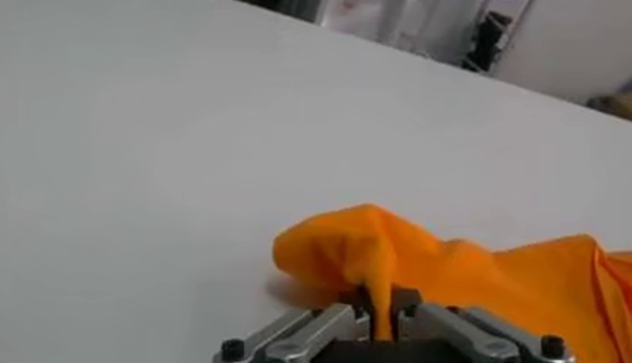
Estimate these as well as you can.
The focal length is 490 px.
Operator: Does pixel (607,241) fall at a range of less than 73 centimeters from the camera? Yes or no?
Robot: yes
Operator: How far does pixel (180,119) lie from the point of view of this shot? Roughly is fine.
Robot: 34 centimeters
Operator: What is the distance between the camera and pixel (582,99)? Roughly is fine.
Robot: 228 centimeters
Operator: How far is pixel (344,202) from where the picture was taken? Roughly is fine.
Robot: 33 centimeters
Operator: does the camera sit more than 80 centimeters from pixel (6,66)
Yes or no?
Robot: no
